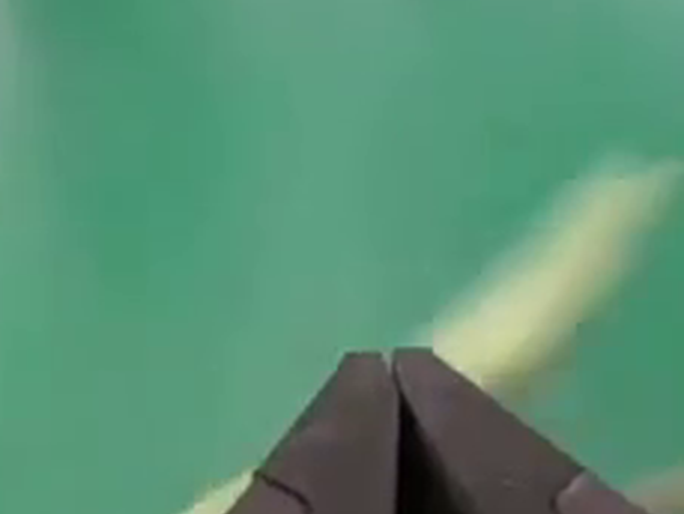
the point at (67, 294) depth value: 20 cm.
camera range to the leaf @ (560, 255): 20 cm.
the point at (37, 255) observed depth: 20 cm.
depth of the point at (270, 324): 19 cm.
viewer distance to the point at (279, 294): 19 cm.
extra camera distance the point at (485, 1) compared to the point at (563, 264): 5 cm.
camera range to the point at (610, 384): 18 cm.
